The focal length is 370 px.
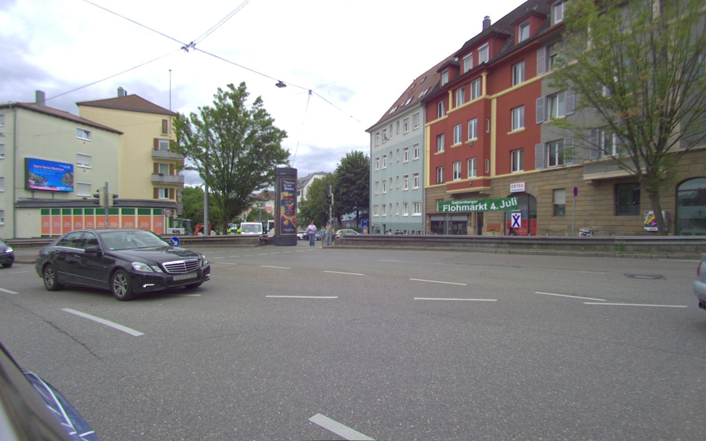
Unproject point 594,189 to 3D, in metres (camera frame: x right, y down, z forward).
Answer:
(15.22, -1.79, 22.60)

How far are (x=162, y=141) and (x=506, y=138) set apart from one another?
1517 inches

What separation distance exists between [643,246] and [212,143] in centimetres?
2347

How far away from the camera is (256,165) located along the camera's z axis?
25923 millimetres

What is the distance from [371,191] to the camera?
52.2m

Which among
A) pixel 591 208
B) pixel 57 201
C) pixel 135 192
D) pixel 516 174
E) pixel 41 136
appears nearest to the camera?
pixel 591 208

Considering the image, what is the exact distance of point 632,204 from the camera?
24.2 m

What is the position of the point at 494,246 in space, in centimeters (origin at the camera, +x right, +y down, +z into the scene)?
(643, 117, 1608)

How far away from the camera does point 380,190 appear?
49.7 meters

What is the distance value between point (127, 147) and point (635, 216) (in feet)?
158

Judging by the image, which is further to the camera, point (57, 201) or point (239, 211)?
point (57, 201)

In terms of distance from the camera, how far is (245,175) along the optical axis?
24.4 meters

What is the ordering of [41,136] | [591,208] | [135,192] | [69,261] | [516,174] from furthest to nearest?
[135,192], [41,136], [516,174], [591,208], [69,261]

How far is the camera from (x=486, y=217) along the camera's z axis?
31250 millimetres

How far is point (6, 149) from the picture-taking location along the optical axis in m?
32.7

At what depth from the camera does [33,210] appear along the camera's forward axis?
32033 mm

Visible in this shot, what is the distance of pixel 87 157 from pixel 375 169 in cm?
3386

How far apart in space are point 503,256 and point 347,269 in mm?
6698

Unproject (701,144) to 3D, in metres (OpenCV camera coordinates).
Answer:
(17.03, -3.48, 17.64)

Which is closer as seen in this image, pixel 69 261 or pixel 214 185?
pixel 69 261

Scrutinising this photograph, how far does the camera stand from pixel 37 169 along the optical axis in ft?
110

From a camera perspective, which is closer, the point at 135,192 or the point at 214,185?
the point at 214,185

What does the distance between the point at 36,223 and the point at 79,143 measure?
1005cm
